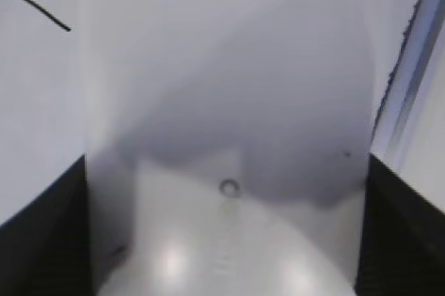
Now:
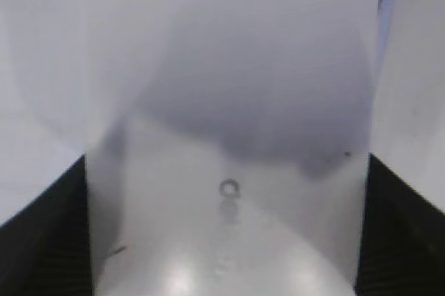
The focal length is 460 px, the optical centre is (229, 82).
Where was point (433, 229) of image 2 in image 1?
on the gripper
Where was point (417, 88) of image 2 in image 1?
out of view
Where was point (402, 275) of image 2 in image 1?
on the gripper
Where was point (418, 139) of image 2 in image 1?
out of view
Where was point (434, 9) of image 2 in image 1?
out of view
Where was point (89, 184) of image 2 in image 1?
on the gripper
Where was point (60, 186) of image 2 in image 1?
on the gripper
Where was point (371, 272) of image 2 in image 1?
on the gripper
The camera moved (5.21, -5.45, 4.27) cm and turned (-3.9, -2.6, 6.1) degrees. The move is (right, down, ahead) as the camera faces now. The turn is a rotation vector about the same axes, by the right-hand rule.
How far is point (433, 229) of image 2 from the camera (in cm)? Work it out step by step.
In image 1: it moves with the camera, so can't triangulate
Estimated depth ≈ 8.1 cm
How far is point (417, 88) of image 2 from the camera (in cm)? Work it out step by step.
In image 1: out of view, so can't triangulate
Estimated depth ≈ 17.7 cm
